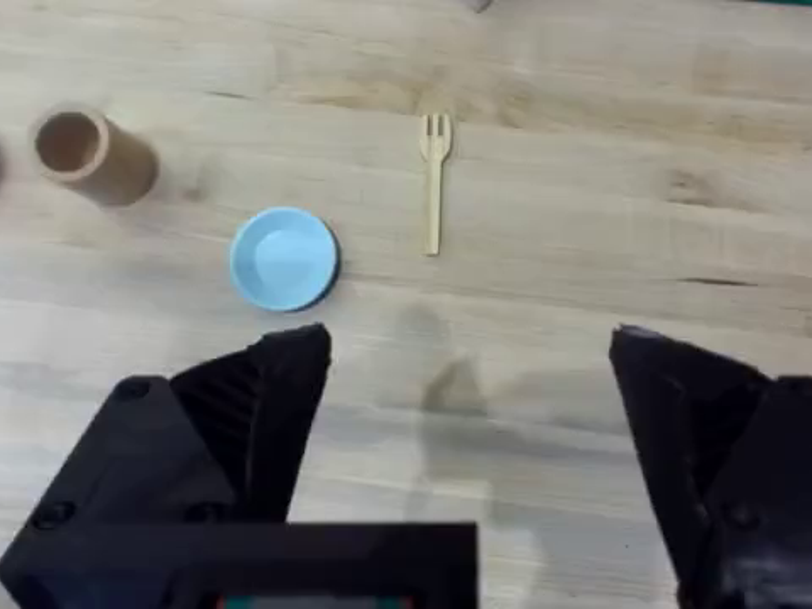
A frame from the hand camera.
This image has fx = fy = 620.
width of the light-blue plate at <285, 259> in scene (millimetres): 80
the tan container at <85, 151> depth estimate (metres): 0.458
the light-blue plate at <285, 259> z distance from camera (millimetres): 463
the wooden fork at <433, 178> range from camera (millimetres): 472
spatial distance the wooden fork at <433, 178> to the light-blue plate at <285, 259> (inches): 5.0
